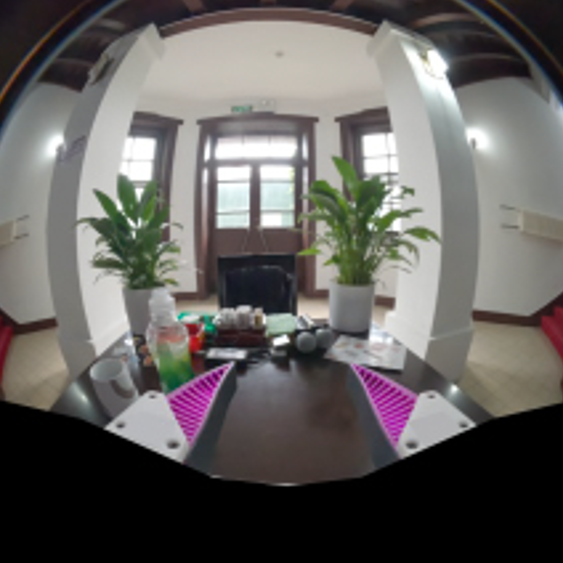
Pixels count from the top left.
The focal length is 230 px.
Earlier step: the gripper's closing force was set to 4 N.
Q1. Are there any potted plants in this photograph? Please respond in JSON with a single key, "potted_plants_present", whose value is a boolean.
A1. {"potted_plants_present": true}

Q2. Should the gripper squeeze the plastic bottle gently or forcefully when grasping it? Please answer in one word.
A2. Gently

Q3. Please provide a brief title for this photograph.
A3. Cluttered Dark Table in a White-Walled Room

Q4. Pick the farther one: pixel 428,224 or pixel 296,208.
A4. pixel 296,208

Q5. Pick the farther one: the table at pixel 288,404 or pixel 434,179.
A5. pixel 434,179

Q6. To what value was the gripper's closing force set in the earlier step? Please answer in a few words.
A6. 4 N

